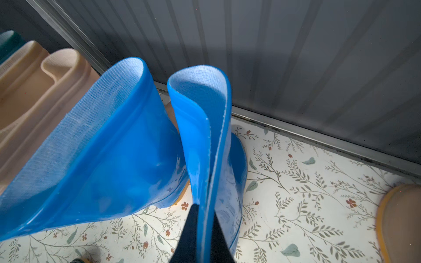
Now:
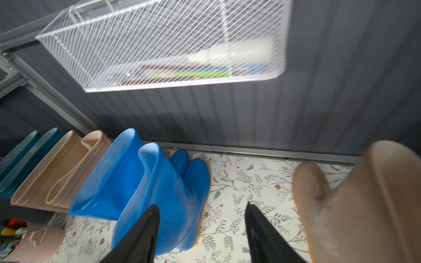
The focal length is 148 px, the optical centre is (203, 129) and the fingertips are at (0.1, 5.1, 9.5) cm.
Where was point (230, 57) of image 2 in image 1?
out of view
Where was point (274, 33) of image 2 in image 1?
out of view
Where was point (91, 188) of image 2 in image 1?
[45, 174]
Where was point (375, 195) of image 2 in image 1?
out of view
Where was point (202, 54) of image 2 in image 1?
out of view
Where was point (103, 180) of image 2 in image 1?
[73, 159]
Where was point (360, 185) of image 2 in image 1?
out of view
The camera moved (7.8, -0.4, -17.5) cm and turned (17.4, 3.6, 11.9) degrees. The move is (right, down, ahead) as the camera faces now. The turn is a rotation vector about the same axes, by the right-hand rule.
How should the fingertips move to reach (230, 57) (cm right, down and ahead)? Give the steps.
Same point in image 1: out of view, so can't triangulate
Estimated depth ≈ 20.7 cm
Right of the camera ≈ 3.7 cm
Down from the camera ≈ -9.4 cm
Offset = (right, down, depth) − fingertips = (3.7, -9.4, 20.7) − (0.1, 5.1, 9.5) = (3.6, -14.5, 11.2) cm
If I closed now, would that point be between the fingertips? no
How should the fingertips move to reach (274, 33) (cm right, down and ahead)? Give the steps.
Same point in image 1: out of view, so can't triangulate
Estimated depth ≈ 18.0 cm
Right of the camera ≈ 8.6 cm
Down from the camera ≈ -10.9 cm
Offset = (right, down, depth) − fingertips = (8.6, -10.9, 18.0) − (0.1, 5.1, 9.5) = (8.5, -16.0, 8.5) cm
If I closed now, would that point be between the fingertips? no
